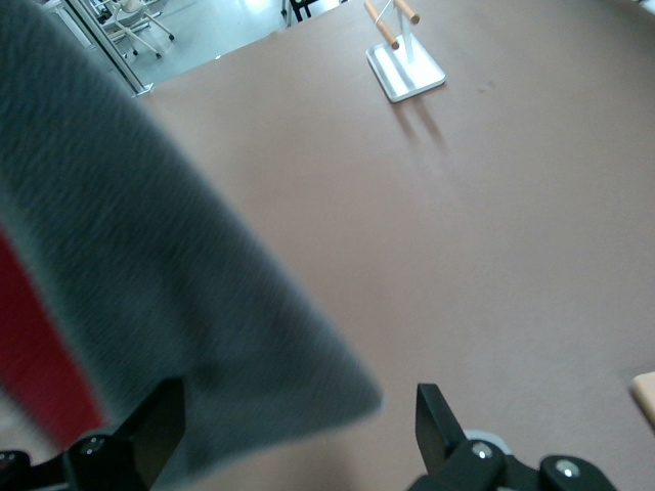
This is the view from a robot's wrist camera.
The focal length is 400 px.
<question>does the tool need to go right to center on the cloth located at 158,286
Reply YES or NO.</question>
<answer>NO</answer>
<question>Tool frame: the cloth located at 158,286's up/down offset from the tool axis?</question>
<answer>up: 0.049 m</answer>
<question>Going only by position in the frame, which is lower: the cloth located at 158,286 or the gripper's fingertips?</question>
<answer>the gripper's fingertips</answer>
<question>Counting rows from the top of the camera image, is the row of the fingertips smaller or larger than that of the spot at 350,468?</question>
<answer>smaller</answer>
